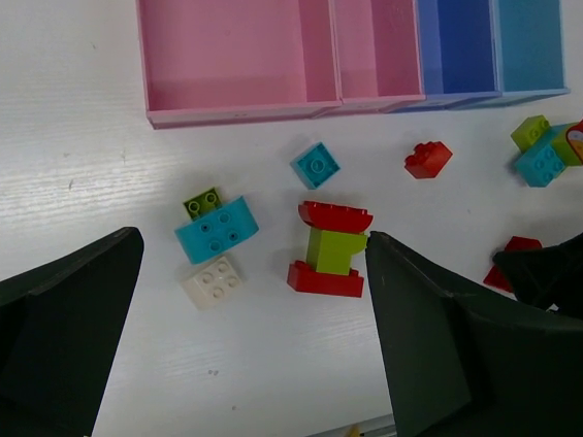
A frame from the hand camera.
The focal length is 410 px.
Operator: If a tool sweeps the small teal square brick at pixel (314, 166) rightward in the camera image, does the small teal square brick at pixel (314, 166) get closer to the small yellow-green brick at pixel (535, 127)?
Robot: yes
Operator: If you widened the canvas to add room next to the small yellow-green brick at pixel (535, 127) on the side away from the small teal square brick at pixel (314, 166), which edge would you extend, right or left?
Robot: right
